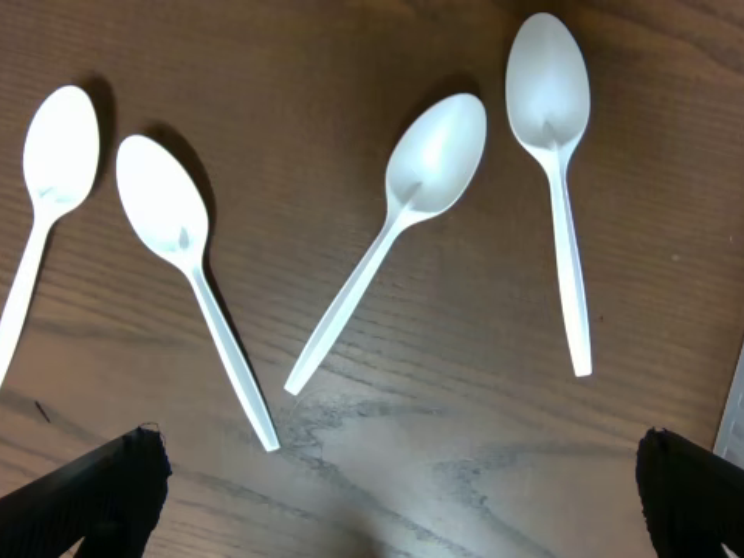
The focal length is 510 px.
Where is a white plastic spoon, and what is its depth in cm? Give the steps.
Pixel: (434, 157)
Edges: (294, 394), (473, 97)
Apparent size = √((473 - 294)² + (394 - 97)²) = 347 px
Physical size ≈ 16.8 cm
Distance from the camera = focal length · physical size / apparent size = 510 · 16.8 / 347 = 24.7 cm
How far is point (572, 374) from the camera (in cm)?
25.0
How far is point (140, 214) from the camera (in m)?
0.239
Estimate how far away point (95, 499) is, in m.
0.075
